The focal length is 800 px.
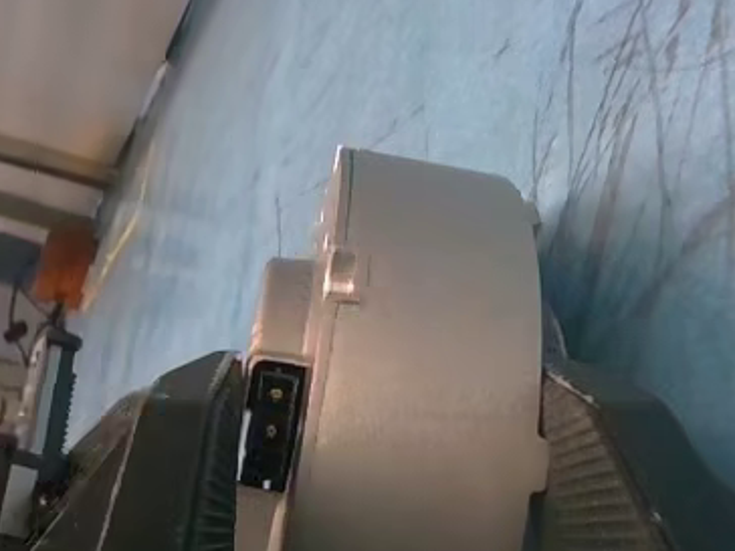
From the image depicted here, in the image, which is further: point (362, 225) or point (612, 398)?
point (362, 225)

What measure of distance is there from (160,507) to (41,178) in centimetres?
113.6

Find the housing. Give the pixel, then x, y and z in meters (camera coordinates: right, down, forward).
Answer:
(427, 471), at (0.007, 0.022, 0.091)

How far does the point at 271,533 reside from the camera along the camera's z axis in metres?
0.095

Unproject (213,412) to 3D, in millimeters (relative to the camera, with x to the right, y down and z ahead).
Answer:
(-16, 14, 81)

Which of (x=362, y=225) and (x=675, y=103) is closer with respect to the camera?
(x=362, y=225)

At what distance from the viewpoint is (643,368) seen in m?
0.120

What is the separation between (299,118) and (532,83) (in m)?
0.164

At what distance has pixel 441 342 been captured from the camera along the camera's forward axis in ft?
0.324

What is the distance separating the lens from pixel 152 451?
0.075m

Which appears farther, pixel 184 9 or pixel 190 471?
pixel 184 9

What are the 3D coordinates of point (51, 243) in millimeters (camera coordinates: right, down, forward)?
(-450, -46, 1097)

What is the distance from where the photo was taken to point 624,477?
7.5 cm

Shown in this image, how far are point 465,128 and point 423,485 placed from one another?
12.0cm

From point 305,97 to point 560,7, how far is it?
0.551 ft

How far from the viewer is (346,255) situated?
10.4cm

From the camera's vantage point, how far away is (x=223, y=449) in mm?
80

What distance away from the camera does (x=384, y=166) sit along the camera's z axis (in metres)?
0.125
